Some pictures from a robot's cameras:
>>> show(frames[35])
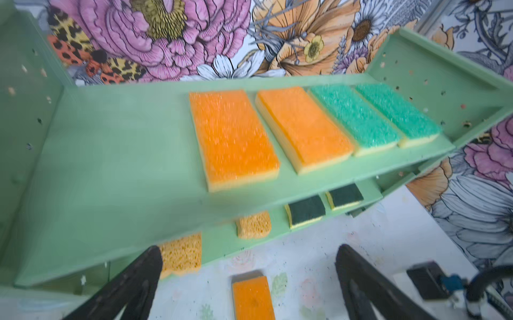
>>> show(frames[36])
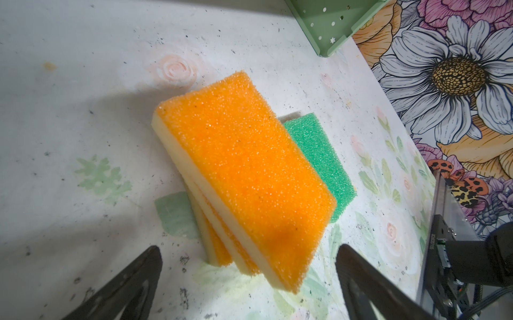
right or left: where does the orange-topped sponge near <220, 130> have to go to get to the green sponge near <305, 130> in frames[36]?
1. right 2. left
1
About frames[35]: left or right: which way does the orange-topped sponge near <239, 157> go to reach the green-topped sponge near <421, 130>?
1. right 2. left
1
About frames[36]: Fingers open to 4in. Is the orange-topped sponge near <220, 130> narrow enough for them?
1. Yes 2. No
1
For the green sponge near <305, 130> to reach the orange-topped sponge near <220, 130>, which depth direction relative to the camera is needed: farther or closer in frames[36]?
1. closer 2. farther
1
